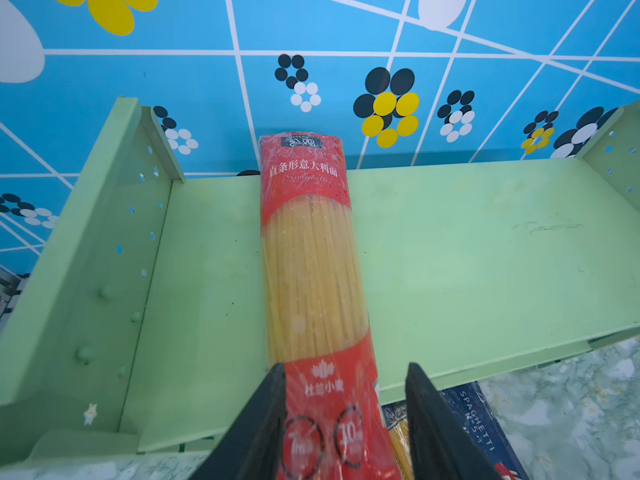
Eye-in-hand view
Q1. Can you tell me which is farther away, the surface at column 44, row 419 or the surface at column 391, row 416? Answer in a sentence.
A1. The surface at column 391, row 416 lies farther out.

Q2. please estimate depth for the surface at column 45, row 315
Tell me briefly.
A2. About 11 centimetres.

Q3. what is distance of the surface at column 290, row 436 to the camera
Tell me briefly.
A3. 13 centimetres.

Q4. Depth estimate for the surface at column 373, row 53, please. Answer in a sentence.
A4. It's 30 centimetres away.

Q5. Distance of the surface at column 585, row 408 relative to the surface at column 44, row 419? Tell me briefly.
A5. About 64 centimetres apart.

